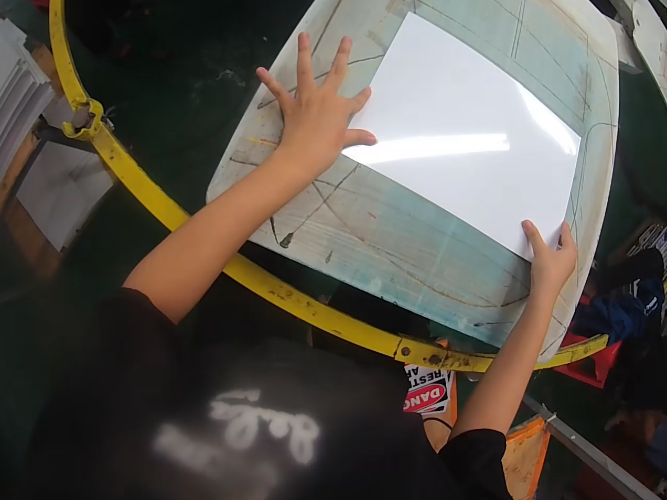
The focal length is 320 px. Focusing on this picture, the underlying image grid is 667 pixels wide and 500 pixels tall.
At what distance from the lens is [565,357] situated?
2.085 feet

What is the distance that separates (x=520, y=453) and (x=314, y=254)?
721 millimetres

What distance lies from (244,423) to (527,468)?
833mm

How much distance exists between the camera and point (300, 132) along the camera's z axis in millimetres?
296

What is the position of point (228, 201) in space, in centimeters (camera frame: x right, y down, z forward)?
(-9.4, -4.3, 27.6)

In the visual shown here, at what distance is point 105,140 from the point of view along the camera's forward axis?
446 millimetres

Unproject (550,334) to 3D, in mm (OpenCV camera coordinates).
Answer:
(365, 139, 437)

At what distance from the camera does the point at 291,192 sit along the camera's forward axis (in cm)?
30.0

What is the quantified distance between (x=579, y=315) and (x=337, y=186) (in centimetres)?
97.4

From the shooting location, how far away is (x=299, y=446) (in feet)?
0.675

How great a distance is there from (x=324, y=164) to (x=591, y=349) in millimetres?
865

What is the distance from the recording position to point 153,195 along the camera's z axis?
47.0 centimetres

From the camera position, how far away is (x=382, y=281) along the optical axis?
38.4cm

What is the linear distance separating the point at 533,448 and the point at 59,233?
1733mm

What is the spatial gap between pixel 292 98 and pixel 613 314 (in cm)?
103.1

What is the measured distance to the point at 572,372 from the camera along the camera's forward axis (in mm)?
1203

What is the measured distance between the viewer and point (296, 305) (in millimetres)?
505

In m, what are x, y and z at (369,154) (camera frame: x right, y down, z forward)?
(0.111, -0.290, 0.951)
